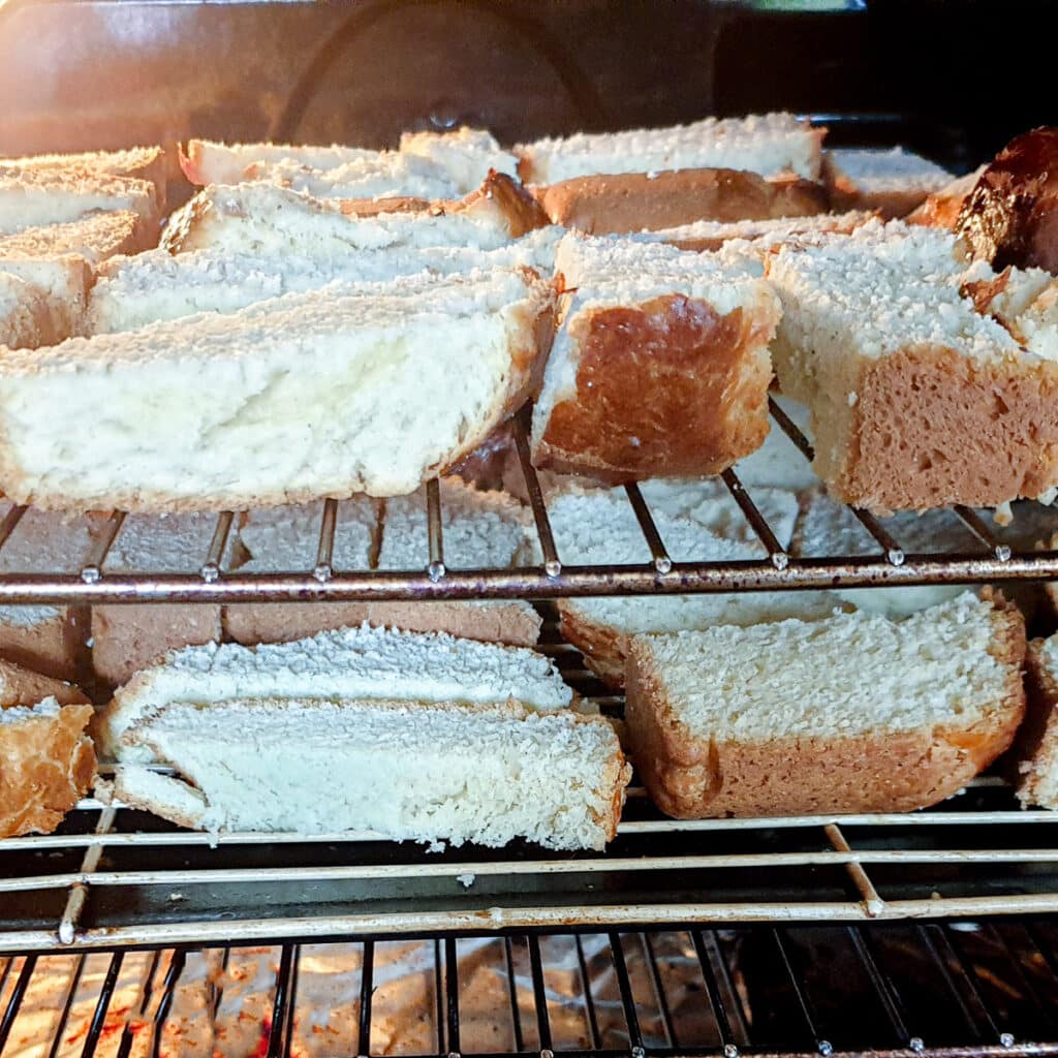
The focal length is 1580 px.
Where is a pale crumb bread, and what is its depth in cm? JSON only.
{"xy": [390, 770], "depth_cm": 36.6}
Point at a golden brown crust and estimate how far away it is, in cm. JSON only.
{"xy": [816, 759], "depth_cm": 37.8}
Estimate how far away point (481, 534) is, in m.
0.419
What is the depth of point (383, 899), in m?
0.361
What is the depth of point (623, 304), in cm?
35.5
